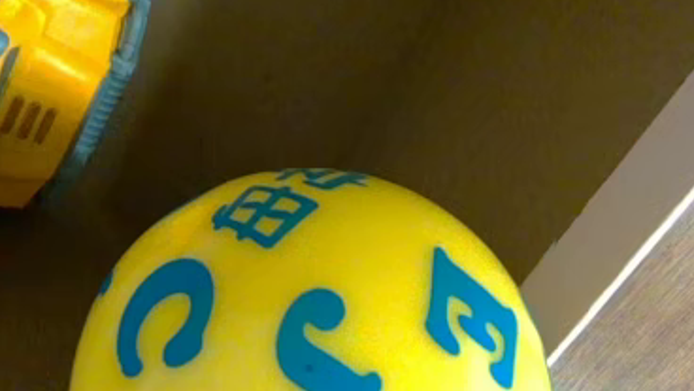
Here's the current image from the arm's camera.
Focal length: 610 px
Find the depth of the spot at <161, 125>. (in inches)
6.6
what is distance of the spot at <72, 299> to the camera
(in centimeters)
13.5
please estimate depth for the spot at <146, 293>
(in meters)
0.064
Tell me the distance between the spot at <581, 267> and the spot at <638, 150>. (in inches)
0.8
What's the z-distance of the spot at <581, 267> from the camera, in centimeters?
10.0
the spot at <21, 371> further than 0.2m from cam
No.
